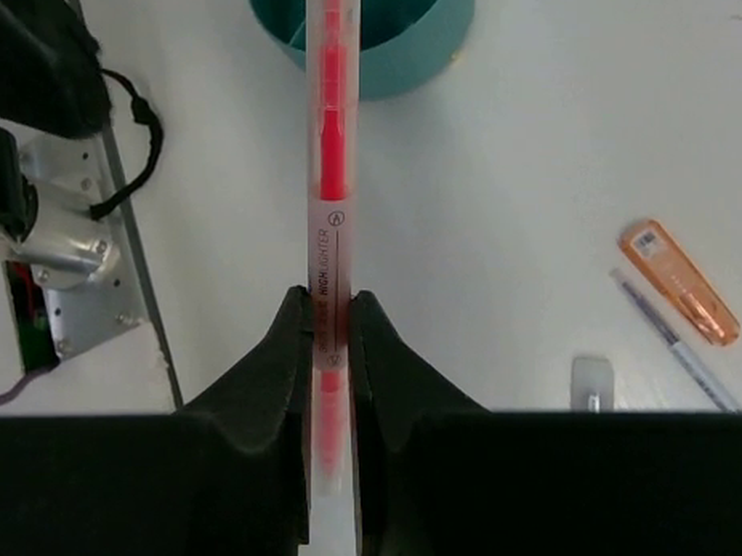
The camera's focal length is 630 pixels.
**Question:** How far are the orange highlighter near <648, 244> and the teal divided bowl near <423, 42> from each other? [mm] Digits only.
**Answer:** 188

